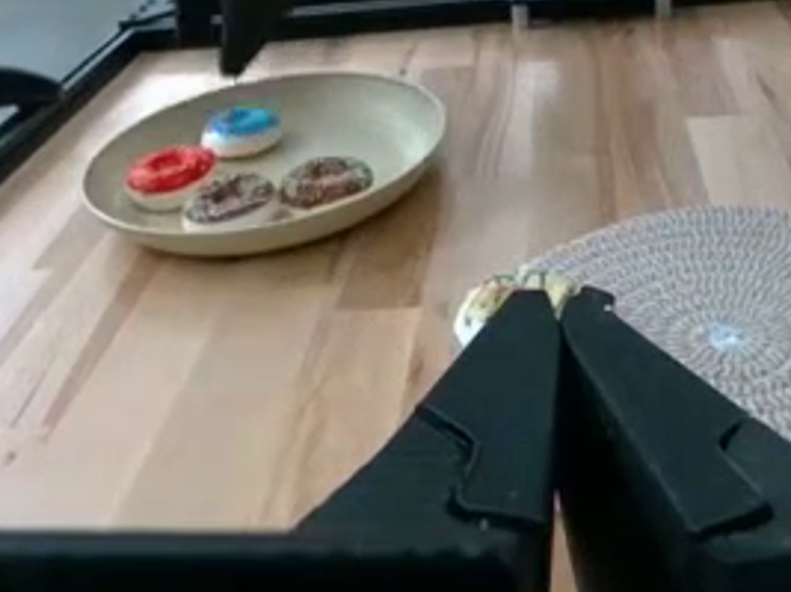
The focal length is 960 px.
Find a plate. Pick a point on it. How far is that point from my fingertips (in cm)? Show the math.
Where the fingertips would meet: pixel (567, 344), depth ≈ 11.0 cm
Plate: pixel (356, 113), depth ≈ 60.1 cm
Forward = object depth - fingertip depth = 60.1 - 11.0 = 49.1 cm
Right of the fingertips ≈ -8.6 cm
Down from the fingertips ≈ -5.8 cm
Total distance = sqrt(forward^2 + right^2 + down^2) = sqrt(49.1^2 + (-8.6)^2 + (-5.8)^2) = 50.2 cm
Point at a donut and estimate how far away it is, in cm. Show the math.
Position in the image: (330, 179)
Opposite edges: (283, 193), (365, 166)
Apparent size = sqrt((365 - 283)^2 + (193 - 166)^2) = 86 px
True size ≈ 4.5 cm
Distance from the camera = focal length * true size / apparent size = 960 * 4.5 / 86 = 50.2 cm
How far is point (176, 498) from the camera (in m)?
0.340
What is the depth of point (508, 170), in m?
0.532
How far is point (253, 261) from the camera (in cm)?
47.5
